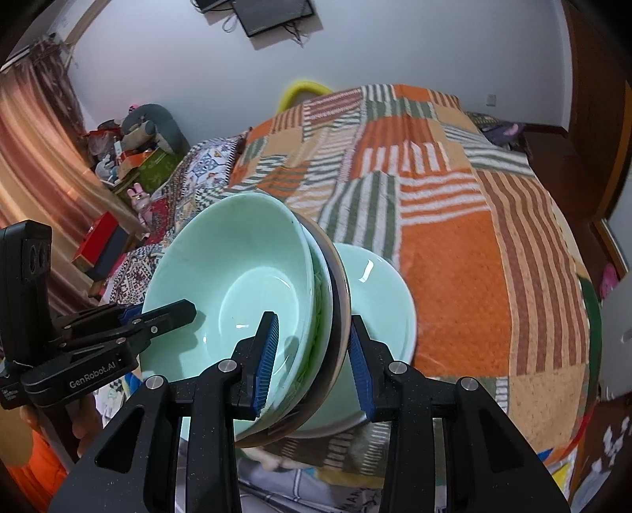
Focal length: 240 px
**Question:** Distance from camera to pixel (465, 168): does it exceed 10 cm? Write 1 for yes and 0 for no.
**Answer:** 1

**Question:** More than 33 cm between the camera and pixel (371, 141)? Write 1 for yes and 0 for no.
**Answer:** 1

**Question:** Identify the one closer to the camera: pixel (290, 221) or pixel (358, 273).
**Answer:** Pixel (290, 221)

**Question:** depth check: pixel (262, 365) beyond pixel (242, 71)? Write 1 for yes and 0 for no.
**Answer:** 0

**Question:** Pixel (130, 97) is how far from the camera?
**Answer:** 112.7 cm

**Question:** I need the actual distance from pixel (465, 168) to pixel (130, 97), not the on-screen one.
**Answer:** 208.9 cm

